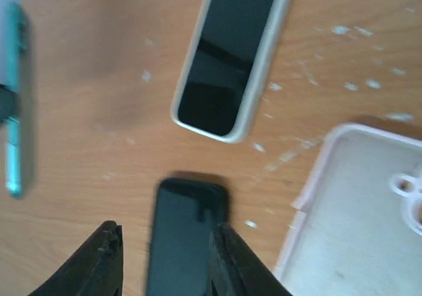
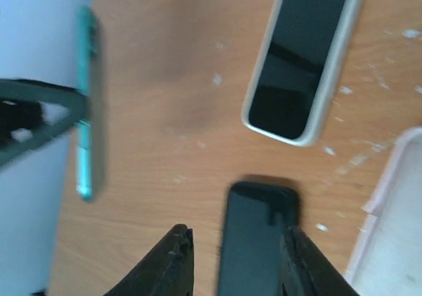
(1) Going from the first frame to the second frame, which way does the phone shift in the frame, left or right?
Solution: right
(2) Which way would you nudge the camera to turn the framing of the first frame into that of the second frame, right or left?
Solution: left
